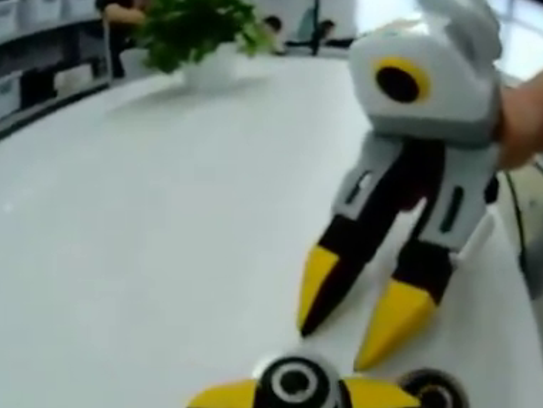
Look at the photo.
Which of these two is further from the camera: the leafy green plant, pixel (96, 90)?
pixel (96, 90)
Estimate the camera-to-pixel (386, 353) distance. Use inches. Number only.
4.8
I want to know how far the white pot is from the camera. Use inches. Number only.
27.8
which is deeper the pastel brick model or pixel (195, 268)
Not found
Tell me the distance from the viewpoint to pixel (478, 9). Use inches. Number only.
3.8
